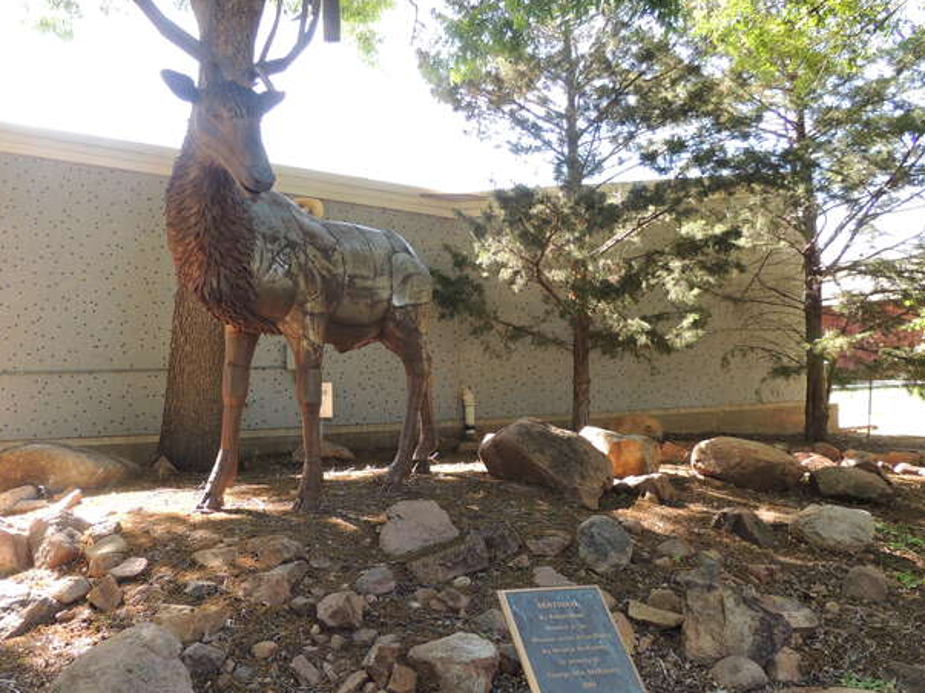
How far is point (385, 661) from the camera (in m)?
3.35
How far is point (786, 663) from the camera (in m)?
3.47
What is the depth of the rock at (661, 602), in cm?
376.8
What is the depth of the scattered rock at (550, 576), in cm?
392.3
